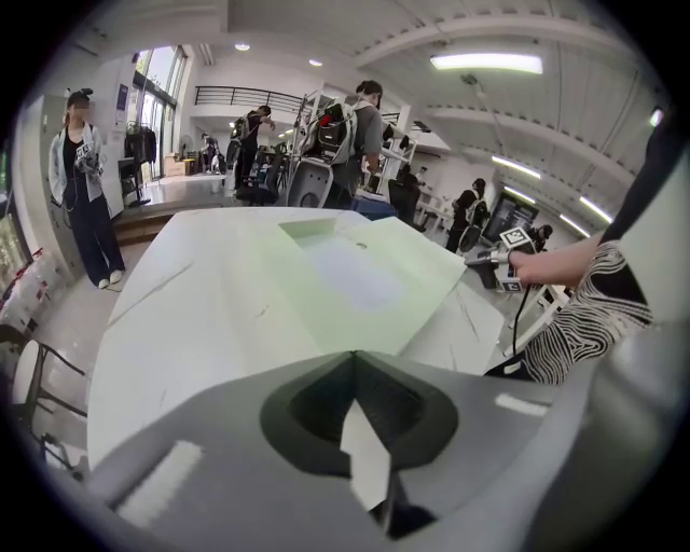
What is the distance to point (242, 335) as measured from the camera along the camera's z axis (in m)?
0.16

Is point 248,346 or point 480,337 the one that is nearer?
point 248,346

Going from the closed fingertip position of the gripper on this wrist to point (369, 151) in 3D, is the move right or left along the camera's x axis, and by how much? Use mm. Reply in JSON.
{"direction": "right", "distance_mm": 131}

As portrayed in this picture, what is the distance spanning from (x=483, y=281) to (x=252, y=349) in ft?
1.81

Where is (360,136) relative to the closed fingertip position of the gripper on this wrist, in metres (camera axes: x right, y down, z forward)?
(0.070, -1.017, 0.821)

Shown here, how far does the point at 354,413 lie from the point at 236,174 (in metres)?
3.67

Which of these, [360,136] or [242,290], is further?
[360,136]

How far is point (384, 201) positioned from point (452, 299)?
2000mm

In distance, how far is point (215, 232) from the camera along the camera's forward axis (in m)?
0.31

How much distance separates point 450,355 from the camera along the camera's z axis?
203 mm

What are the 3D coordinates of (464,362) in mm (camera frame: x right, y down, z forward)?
(170, 132, 194)

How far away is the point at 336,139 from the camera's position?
915mm

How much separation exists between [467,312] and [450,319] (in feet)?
0.24

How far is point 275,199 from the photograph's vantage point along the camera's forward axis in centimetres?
209.3

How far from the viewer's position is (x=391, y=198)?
208.7 cm

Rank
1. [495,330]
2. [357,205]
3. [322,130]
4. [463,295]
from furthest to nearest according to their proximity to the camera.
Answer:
[357,205]
[322,130]
[463,295]
[495,330]

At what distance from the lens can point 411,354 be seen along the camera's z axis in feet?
0.64

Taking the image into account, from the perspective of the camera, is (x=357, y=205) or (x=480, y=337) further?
(x=357, y=205)

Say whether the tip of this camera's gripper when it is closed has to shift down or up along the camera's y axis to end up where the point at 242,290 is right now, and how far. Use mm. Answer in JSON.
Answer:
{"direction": "up", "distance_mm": 30}

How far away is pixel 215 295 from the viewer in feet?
0.61

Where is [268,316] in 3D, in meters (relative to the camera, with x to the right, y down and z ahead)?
(-0.102, 0.054, 0.191)

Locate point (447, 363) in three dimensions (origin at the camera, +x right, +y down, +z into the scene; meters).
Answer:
(0.138, 0.126, 0.190)

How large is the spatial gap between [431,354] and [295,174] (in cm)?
132.4

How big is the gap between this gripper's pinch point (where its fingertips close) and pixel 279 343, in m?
0.11

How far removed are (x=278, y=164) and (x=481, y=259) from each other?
7.955ft

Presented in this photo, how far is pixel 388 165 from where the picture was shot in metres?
3.08

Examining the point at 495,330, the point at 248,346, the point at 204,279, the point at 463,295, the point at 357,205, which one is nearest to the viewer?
the point at 248,346
